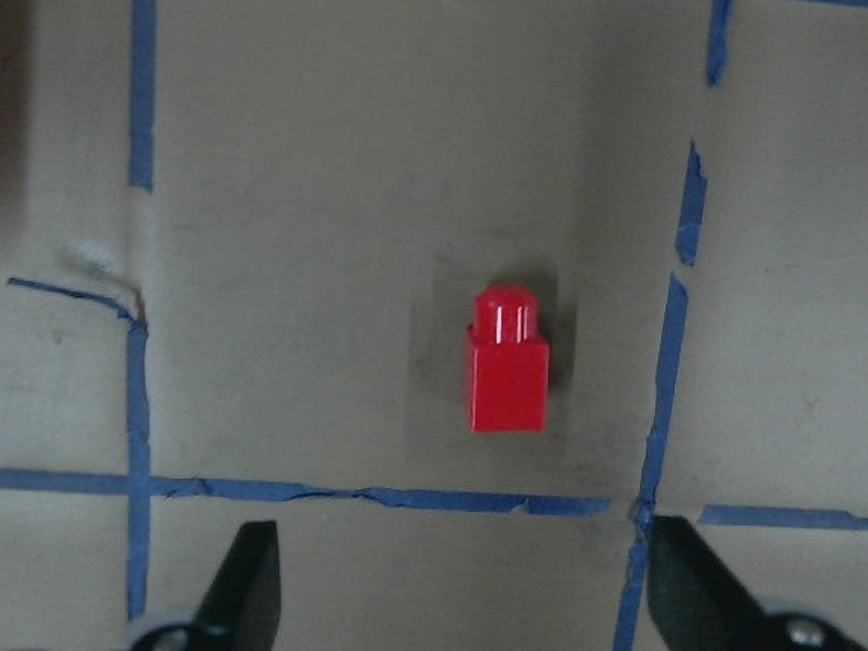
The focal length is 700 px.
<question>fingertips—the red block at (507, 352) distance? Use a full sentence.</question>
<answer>The straight-line distance between the gripper tips and the red block at (507, 352) is 13.2 cm.</answer>
